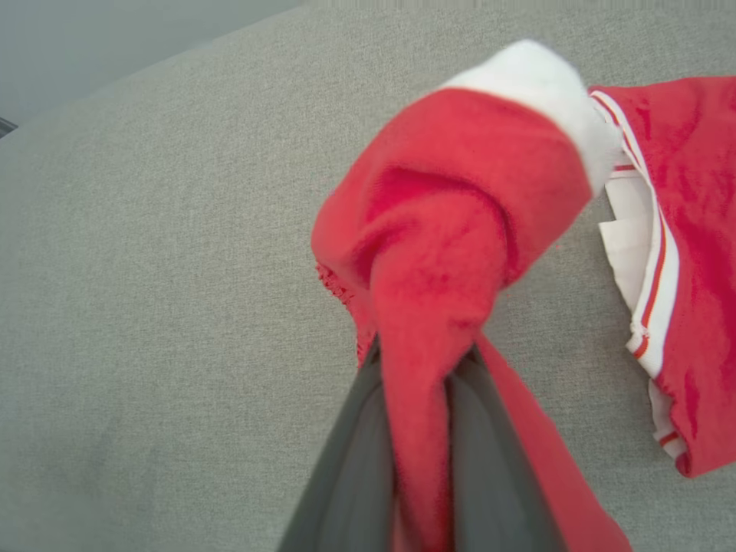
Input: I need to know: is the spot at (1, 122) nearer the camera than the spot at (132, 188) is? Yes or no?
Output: no
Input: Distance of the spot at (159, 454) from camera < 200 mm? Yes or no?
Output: no
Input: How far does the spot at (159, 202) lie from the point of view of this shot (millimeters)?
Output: approximately 346 mm
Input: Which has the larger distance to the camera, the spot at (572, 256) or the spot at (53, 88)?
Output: the spot at (53, 88)
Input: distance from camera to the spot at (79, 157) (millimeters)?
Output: approximately 421 mm
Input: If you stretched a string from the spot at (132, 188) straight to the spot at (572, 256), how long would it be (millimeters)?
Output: approximately 379 mm
